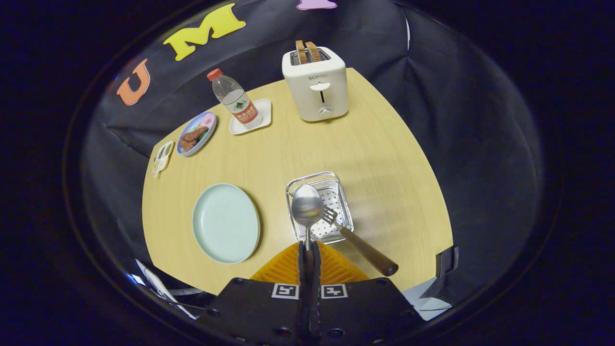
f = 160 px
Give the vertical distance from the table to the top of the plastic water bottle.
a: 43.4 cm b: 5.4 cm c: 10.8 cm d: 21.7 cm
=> d
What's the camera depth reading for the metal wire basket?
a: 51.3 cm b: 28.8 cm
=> b
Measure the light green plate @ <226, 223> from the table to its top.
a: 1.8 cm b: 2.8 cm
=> a
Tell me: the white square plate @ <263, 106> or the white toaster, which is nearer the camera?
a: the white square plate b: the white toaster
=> b
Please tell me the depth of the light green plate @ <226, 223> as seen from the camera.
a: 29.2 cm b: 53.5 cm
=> a
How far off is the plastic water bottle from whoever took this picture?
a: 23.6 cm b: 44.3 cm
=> a
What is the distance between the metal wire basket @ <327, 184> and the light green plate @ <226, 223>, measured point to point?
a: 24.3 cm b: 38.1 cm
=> a
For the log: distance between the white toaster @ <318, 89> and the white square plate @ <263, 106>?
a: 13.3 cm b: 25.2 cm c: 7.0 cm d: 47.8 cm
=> b
